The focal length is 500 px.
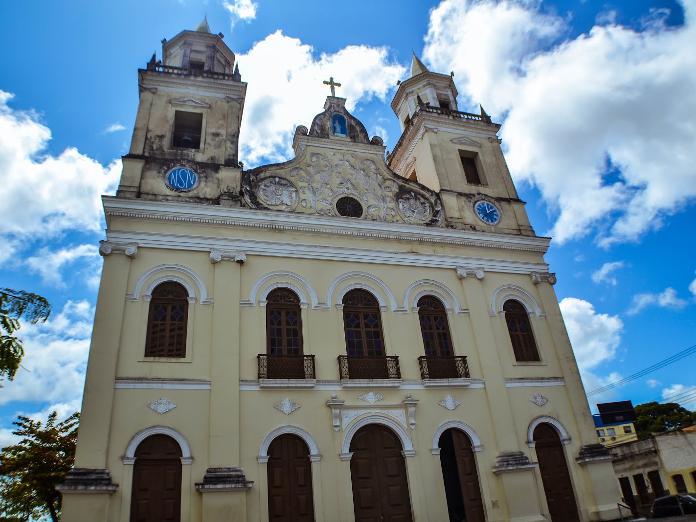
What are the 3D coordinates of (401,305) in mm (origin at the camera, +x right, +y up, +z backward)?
(1436, -1177, -13336)

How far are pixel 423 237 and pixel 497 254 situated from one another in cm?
251

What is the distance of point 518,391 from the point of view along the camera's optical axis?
524 inches

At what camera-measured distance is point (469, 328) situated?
13689mm

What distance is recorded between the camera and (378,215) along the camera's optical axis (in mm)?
14522

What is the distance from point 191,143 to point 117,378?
7.19 meters

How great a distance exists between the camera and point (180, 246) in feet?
39.4

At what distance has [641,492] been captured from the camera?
24853mm

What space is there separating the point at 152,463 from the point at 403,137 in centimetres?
1361

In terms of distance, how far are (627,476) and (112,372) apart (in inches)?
1027

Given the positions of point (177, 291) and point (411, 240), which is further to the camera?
point (411, 240)

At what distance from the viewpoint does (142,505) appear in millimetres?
9451

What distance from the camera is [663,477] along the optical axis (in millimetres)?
23181

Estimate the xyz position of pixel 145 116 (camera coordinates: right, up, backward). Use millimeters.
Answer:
(-5717, 4078, -13794)

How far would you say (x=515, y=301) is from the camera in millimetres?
14805

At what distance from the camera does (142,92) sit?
14223 mm

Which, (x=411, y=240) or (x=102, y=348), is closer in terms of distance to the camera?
(x=102, y=348)

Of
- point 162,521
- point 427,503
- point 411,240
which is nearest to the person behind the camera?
point 162,521

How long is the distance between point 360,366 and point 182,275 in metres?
4.81

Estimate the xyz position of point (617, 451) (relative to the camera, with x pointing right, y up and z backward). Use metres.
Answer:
(14.21, -10.06, -26.68)

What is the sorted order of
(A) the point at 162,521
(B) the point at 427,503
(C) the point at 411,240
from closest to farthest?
(A) the point at 162,521, (B) the point at 427,503, (C) the point at 411,240

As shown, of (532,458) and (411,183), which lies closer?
(532,458)

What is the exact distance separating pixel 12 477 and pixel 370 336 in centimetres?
1278
